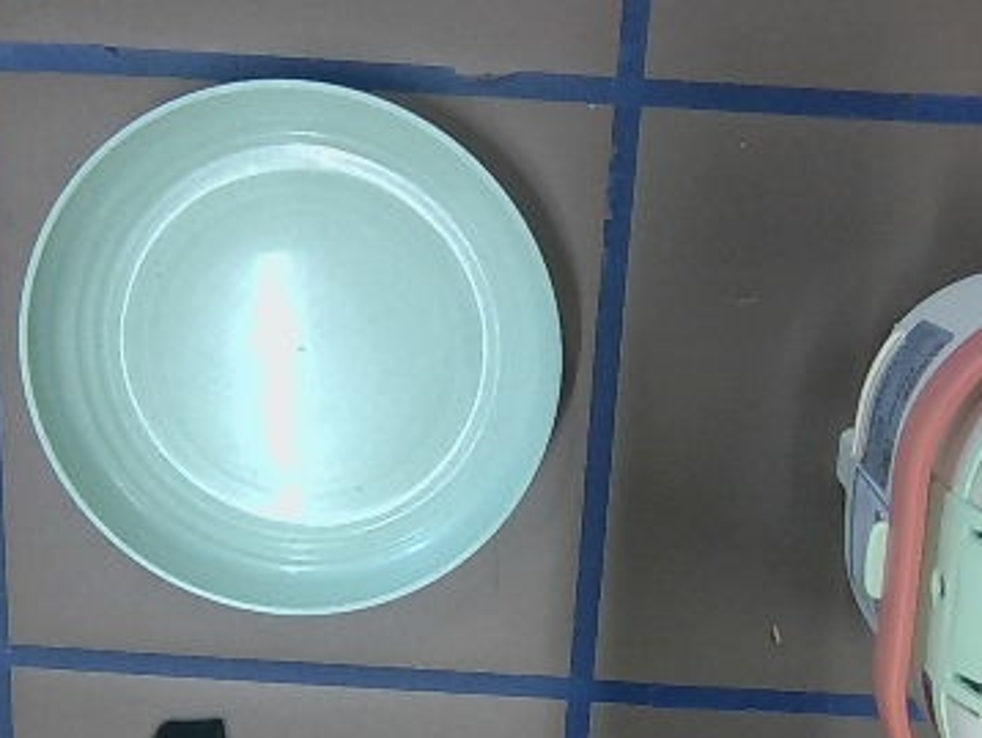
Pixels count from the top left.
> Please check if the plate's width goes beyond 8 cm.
Yes
